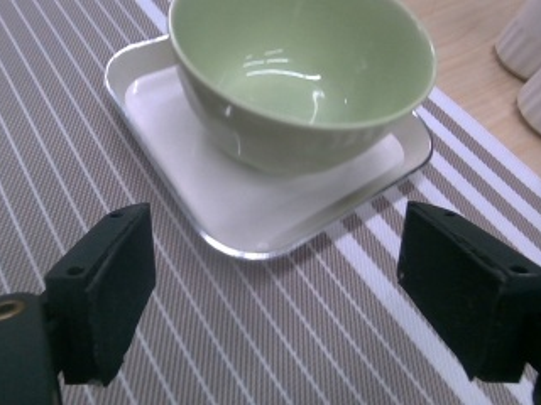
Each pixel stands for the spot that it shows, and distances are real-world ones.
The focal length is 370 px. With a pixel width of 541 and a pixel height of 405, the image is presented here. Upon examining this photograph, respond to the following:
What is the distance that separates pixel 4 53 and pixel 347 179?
0.729 ft

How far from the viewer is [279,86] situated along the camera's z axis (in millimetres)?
232

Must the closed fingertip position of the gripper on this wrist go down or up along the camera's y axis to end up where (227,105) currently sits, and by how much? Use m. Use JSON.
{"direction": "up", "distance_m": 0.044}

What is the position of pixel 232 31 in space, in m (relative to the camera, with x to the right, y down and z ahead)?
(-0.022, -0.096, 0.203)

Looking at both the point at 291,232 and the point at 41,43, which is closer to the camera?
the point at 291,232

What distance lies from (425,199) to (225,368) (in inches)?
5.70

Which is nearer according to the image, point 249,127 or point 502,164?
point 249,127

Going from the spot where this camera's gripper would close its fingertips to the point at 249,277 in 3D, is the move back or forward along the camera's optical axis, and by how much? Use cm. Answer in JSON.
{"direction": "forward", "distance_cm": 5.8}

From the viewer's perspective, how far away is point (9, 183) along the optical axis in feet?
0.56

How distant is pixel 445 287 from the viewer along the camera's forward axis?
0.09m

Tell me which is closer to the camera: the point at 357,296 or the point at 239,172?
the point at 357,296

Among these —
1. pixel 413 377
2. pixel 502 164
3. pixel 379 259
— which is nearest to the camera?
pixel 413 377

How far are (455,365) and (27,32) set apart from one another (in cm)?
30.8

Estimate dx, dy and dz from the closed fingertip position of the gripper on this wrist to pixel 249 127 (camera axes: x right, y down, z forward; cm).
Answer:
(-0.9, -3.6, 2.8)

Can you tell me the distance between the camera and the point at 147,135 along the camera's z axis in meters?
0.20

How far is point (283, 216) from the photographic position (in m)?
0.19

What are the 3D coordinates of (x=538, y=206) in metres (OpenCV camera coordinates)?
(0.161, 0.003, 0.233)

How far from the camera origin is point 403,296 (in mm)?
184

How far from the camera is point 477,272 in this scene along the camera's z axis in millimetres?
75

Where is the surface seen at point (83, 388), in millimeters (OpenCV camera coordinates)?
(-68, 68, 128)

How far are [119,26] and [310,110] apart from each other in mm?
145

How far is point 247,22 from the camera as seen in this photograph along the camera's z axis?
20.7 cm

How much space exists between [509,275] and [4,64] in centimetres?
26.4

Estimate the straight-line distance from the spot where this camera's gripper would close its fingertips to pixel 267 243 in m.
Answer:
0.07

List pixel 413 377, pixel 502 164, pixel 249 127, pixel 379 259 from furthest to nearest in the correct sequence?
1. pixel 502 164
2. pixel 379 259
3. pixel 413 377
4. pixel 249 127

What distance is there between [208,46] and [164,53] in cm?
4.6

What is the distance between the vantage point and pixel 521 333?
0.07 meters
